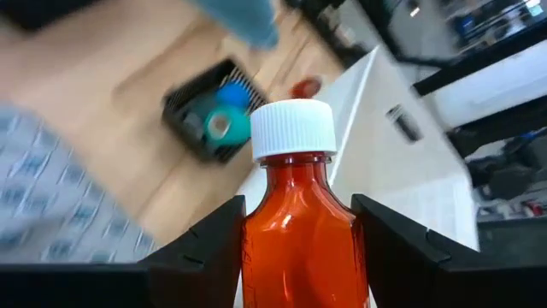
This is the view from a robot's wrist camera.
Ignoring horizontal offset, is the white cap located at (291, 122) down or up from the red bottle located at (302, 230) in the frame? -> Up.
Is the width of the white cap located at (291, 122) larger than 4 centimetres? Yes or no? -> No.
